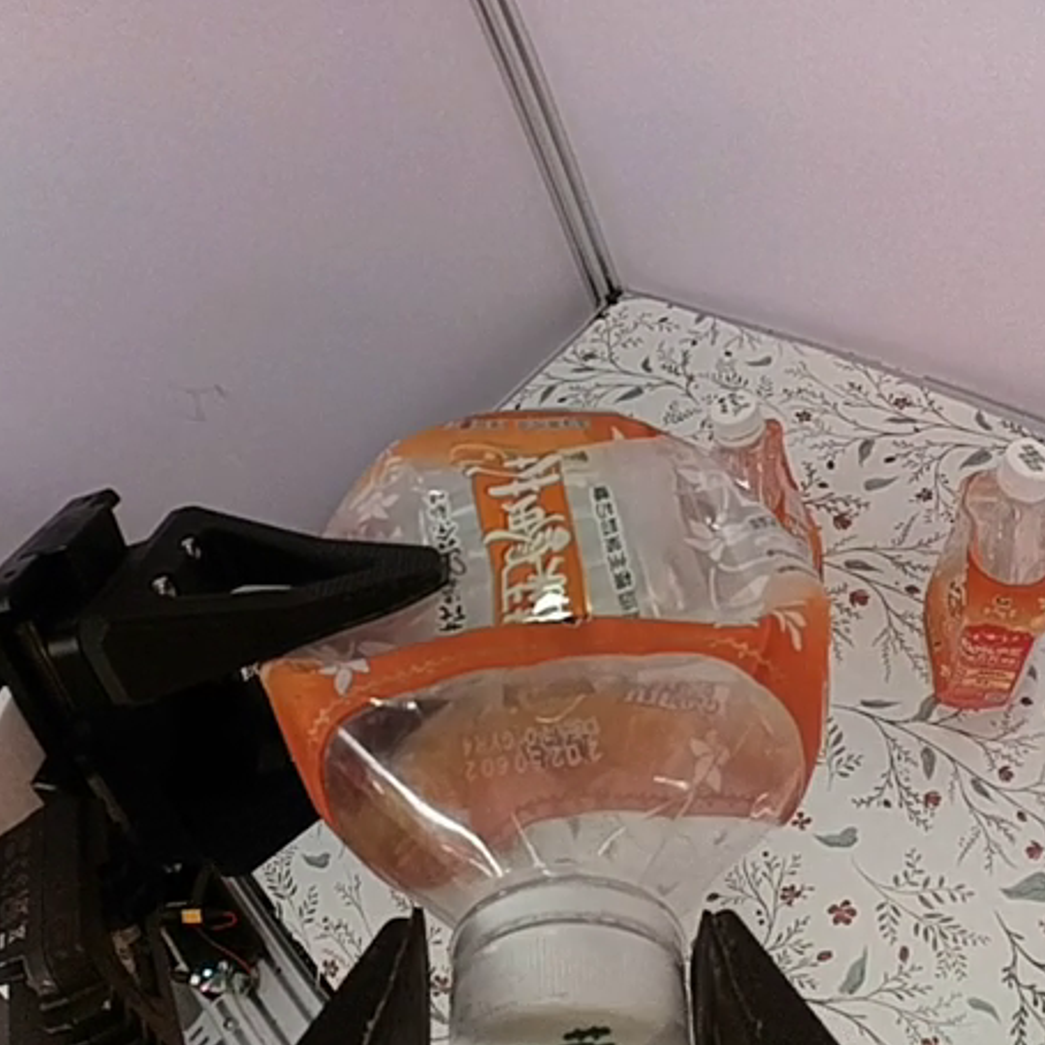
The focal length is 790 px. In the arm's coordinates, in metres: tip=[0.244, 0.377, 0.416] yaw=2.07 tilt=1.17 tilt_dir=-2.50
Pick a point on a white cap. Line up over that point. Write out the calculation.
White cap: at (1030, 463)
Going straight down, the gripper lands at: (559, 946)
Offset right in the image ~ 0.186 m
Offset up in the image ~ 0.230 m
Image right, in the arm's axes = (cos(yaw), sin(yaw)) = (cos(2.07), sin(2.07)) = (-0.479, 0.878)
Image up, in the arm's axes = (-sin(yaw), cos(yaw)) = (-0.878, -0.479)
Move = offset right * image right + offset up * image up = 0.186 * (-0.479, 0.878) + 0.230 * (-0.878, -0.479) = (-0.291, 0.053) m
Target = tip + move = (0.244, 0.377) + (-0.291, 0.053) = (-0.047, 0.430) m
Distance to move = sqrt((-0.291)**2 + 0.053**2) = 0.296 m
Lined up before moving (within 0.02 m)? 0.296 >= 0.02, so no
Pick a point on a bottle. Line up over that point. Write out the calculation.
Bottle: at (993, 597)
Going straight down, the gripper lands at: (559, 946)
Offset right in the image ~ 0.157 m
Offset up in the image ~ 0.197 m
Image right, in the arm's axes = (cos(yaw), sin(yaw)) = (cos(2.07), sin(2.07)) = (-0.479, 0.878)
Image up, in the arm's axes = (-sin(yaw), cos(yaw)) = (-0.878, -0.479)
Move = offset right * image right + offset up * image up = 0.157 * (-0.479, 0.878) + 0.197 * (-0.878, -0.479) = (-0.248, 0.043) m
Target = tip + move = (0.244, 0.377) + (-0.248, 0.043) = (-0.004, 0.420) m
Distance to move = sqrt((-0.248)**2 + 0.043**2) = 0.252 m
Lined up before moving (within 0.02 m)? 0.252 >= 0.02, so no
